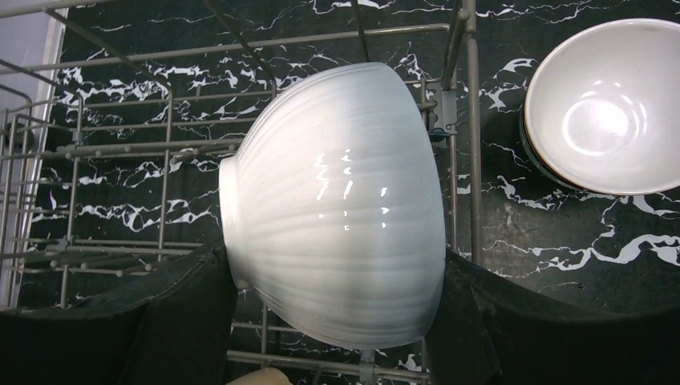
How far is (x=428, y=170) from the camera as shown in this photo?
100mm

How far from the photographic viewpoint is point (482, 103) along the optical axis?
1.041 feet

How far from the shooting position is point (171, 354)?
0.258 feet

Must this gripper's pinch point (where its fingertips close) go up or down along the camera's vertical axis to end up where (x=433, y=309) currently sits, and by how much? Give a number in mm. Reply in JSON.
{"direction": "down", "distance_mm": 17}

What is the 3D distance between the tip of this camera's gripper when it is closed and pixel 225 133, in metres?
0.251

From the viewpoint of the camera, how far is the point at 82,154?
382 millimetres

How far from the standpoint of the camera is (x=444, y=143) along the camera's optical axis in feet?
1.035

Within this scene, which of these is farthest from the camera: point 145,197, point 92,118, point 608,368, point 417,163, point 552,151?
point 92,118

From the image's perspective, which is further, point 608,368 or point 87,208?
point 87,208

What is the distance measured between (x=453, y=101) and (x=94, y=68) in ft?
1.330

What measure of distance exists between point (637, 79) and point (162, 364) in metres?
0.318

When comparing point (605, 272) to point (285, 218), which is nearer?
point (285, 218)

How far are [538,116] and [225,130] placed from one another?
0.284 metres

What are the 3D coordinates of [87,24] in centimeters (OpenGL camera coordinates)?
(-29.5, 20.5, -41.0)

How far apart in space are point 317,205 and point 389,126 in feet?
0.102

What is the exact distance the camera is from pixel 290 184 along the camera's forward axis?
0.339 ft

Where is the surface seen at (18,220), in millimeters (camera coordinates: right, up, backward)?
(-354, -27, -384)

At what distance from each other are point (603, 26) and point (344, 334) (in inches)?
10.42

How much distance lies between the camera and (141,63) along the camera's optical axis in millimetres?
389

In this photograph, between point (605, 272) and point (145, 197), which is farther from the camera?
point (145, 197)

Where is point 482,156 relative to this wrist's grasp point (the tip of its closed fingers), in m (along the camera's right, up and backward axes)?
(0.136, 0.053, -0.162)

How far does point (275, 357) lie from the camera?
1.021ft

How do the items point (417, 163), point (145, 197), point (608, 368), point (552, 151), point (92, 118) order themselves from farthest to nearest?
1. point (92, 118)
2. point (145, 197)
3. point (552, 151)
4. point (417, 163)
5. point (608, 368)

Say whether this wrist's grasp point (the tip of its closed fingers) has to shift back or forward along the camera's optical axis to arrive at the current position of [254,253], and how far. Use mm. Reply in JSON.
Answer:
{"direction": "back", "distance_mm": 37}

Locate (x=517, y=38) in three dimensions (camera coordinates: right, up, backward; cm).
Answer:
(17.1, 14.7, -31.9)

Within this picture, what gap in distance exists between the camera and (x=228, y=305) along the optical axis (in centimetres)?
12.1
